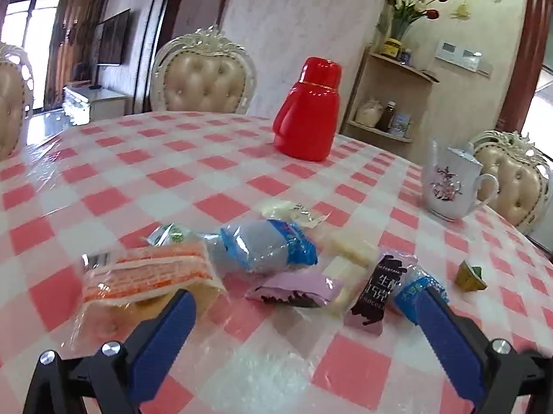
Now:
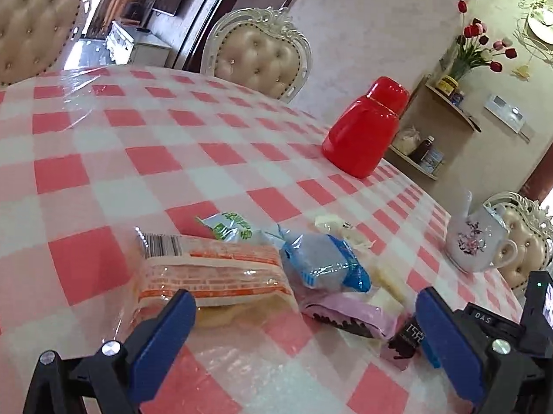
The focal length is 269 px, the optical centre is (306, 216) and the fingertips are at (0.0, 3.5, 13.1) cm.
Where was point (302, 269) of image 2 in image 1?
[240, 257]
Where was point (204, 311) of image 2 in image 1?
[137, 306]
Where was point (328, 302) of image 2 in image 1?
[272, 282]
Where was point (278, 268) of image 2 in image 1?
[198, 258]
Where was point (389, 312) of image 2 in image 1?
[352, 279]
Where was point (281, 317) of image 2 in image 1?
[225, 305]
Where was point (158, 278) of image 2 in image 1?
[92, 286]
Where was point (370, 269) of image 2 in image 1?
[325, 241]
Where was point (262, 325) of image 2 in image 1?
[205, 315]
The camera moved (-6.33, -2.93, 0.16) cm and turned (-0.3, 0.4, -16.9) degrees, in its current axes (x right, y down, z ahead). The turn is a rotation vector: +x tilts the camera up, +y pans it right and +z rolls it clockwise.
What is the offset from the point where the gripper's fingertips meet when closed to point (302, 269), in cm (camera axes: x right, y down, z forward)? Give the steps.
In image 1: (240, 257)
Lens distortion: small
With the camera's turn undone = (240, 257) rotated by (0.3, -0.4, 16.9) degrees = (229, 234)
Shift in x = 229 − 302 = -73 px
Pixels from centre = 229 − 306 = -77 px
Depth = (focal length × move right − pixels from centre × move ahead) / shift = (269 × (-6.33) − (-77) × 0.16) / (-73) = (-1702.77 − (-12.32)) / (-73) = -1690.45 / (-73) = 23.2 cm
Right of the camera = (x − centre x) × depth / focal length = (302 − 306) × 23.2 / 269 = -0.3 cm
Down from the camera = (y − centre y) × depth / focal length = (269 − 216) × 23.2 / 269 = 4.6 cm
From the fingertips = (right, down, depth) − fingertips = (-0.3, 4.6, 23.2) − (0.0, 3.5, 13.1) = (-0.3, 1.1, 10.1) cm
Between the fingers? no
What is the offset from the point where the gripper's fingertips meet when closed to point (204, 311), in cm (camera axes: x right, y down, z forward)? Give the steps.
In image 1: (137, 306)
Lens distortion: too large to triangulate
Estimated depth ≈ 13.9 cm
Right of the camera ≈ -5.8 cm
Down from the camera ≈ 5.4 cm
From the fingertips = (right, down, depth) − fingertips = (-5.8, 5.4, 13.9) − (0.0, 3.5, 13.1) = (-5.8, 1.9, 0.8) cm
Between the fingers? no
